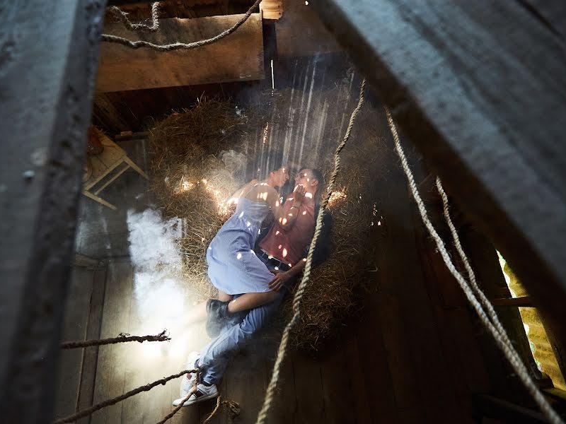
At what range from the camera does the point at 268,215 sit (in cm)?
331

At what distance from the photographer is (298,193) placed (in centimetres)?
339

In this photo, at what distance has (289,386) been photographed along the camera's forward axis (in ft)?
9.19

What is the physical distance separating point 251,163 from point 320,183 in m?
0.92

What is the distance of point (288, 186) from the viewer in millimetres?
3747

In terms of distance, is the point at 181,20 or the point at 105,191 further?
the point at 105,191

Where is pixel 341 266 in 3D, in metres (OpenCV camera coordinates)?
(0.59, 0.55, 2.98)

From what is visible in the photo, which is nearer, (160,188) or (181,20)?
(181,20)

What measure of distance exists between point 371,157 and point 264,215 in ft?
4.71

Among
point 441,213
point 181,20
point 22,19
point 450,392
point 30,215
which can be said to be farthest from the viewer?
point 441,213

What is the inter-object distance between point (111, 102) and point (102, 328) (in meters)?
2.60

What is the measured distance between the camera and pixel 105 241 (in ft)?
11.5

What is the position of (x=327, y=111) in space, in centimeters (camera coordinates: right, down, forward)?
(56, -125, 365)

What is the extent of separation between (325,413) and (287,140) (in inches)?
115

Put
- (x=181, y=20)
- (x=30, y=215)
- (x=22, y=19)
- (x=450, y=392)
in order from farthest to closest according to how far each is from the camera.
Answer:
(x=450, y=392) > (x=181, y=20) > (x=22, y=19) > (x=30, y=215)

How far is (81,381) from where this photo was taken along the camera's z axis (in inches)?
112

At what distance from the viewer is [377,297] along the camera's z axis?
10.4 ft

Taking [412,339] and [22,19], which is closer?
[22,19]

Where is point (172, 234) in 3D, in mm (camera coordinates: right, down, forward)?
(-1299, 261, 3442)

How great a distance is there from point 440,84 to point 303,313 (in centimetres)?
250

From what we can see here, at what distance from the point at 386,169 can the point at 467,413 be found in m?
2.55

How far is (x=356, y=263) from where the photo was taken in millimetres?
3023

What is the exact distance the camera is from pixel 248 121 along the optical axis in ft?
12.1
